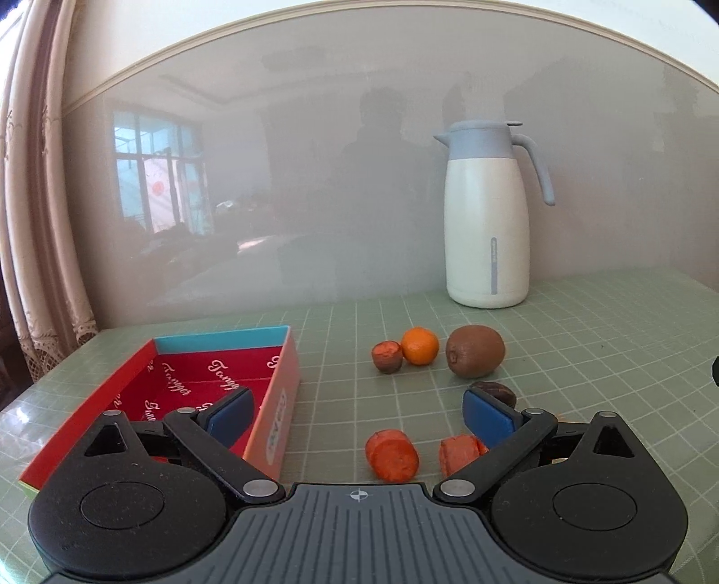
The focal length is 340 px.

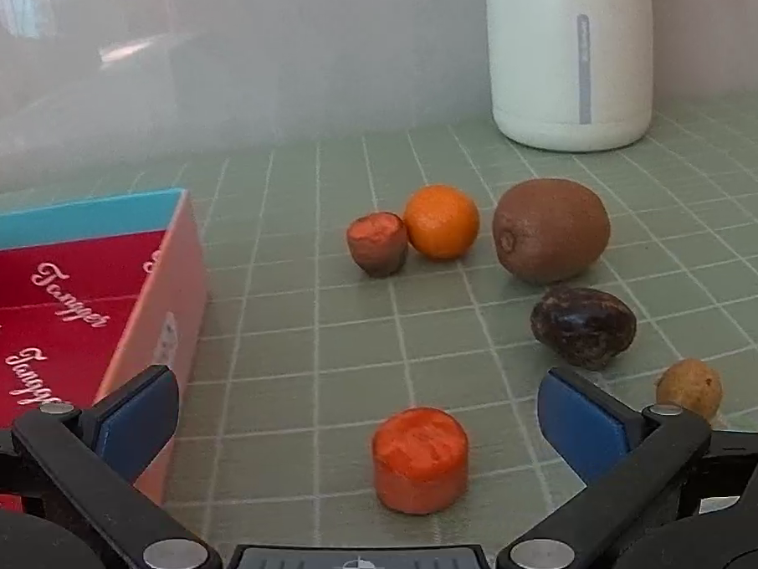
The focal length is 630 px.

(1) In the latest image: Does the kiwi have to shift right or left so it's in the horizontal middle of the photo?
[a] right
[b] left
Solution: [b] left
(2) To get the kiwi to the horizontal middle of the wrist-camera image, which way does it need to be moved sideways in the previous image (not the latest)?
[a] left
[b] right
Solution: [a] left
